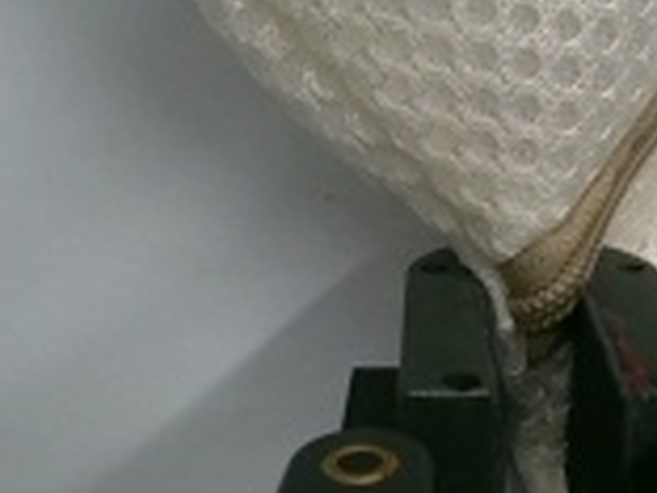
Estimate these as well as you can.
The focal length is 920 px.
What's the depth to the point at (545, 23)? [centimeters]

9.7 cm or so.

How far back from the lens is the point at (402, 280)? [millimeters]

I'd estimate 129 mm.

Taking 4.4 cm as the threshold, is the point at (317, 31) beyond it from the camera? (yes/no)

yes

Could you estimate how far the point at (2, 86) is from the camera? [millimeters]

The depth is 126 mm.

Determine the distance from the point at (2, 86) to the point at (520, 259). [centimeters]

That's roughly 7.4 cm.

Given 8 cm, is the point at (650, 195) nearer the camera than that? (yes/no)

no

